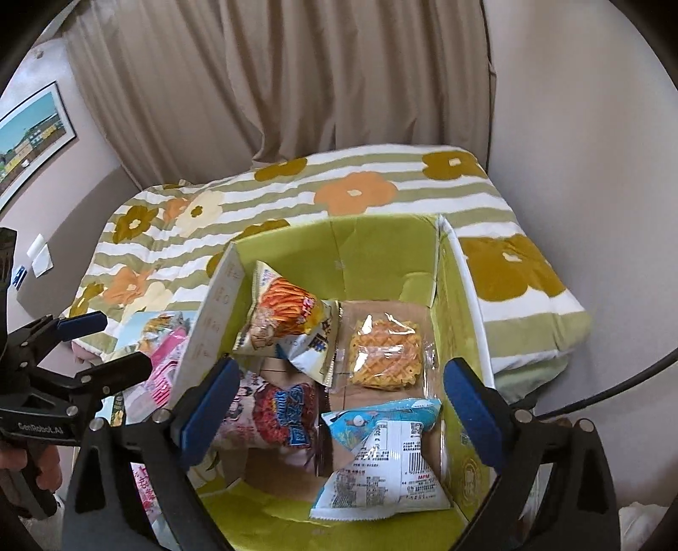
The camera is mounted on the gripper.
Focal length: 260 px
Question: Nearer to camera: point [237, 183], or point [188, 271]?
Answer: point [188, 271]

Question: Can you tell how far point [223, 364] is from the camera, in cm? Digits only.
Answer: 9.7

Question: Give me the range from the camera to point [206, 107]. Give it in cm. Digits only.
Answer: 99.1

